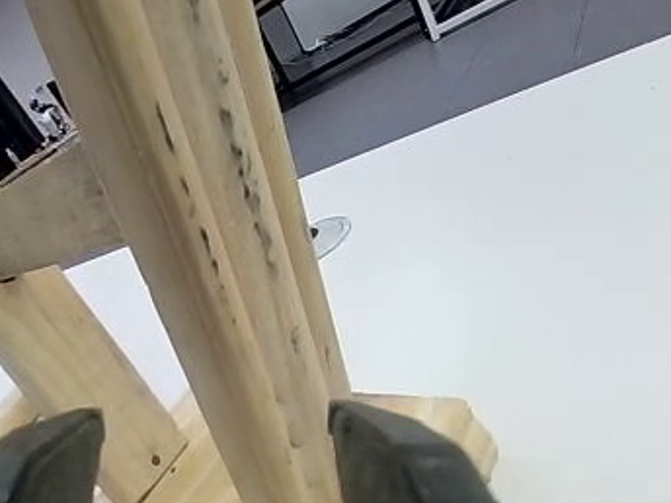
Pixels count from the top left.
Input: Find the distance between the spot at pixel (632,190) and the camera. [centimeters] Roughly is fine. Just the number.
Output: 30
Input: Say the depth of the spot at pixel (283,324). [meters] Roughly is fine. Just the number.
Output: 0.14
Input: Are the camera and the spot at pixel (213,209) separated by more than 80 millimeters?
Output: yes
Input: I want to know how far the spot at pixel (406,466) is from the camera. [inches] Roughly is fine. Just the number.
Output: 3
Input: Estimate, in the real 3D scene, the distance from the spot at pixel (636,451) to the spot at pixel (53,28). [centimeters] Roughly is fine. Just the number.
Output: 18
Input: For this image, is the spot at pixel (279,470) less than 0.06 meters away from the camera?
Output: no
